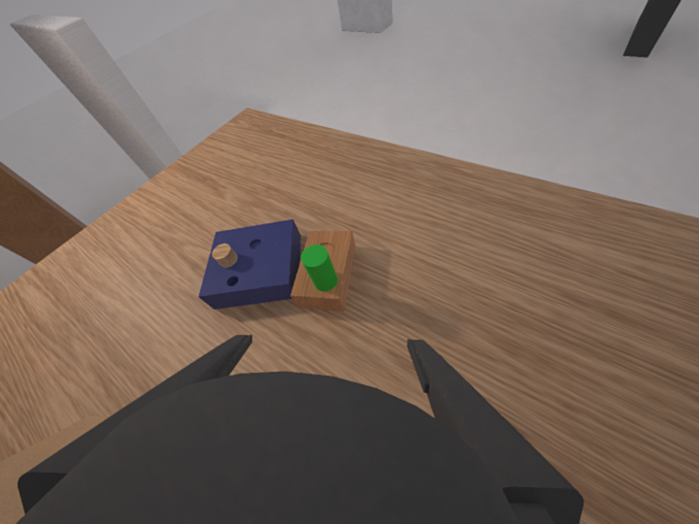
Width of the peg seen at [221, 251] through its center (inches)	1.1 in
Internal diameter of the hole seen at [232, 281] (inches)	0.7 in
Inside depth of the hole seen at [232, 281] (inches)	0.5 in
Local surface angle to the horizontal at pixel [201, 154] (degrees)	0 deg
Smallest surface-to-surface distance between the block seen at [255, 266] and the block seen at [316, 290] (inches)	0.2 in
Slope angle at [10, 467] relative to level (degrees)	55 deg
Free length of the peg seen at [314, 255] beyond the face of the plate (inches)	2.3 in
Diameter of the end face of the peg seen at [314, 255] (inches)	1.3 in
